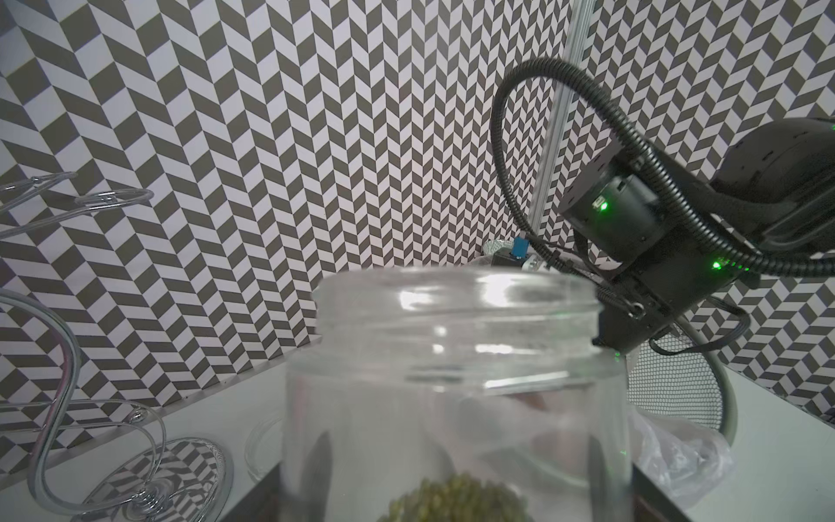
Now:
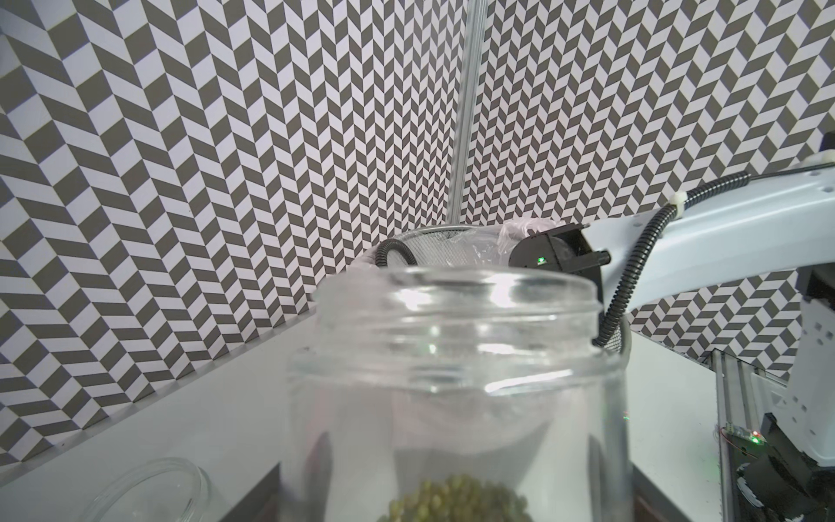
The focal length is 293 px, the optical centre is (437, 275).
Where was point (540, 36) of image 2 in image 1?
[644, 52]
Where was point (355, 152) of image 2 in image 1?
[448, 167]
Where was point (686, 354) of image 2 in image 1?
[803, 407]
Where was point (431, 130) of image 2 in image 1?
[519, 146]
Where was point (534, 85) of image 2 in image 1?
[633, 101]
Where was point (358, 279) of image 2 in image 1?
moved
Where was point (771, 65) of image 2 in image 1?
out of view
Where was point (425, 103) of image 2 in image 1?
[516, 122]
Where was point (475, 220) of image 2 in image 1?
[555, 235]
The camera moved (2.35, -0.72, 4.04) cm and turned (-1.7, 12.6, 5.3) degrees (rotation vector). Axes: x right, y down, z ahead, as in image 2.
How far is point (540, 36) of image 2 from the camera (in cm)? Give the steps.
In image 1: (644, 52)
Lens distortion: small, but non-square pixels can throw off triangulation
Depth by eye ≈ 59.0 cm
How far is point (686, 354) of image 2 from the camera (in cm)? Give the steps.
In image 1: (803, 407)
Lens distortion: small, but non-square pixels can throw off triangulation
Depth by eye ≈ 65.2 cm
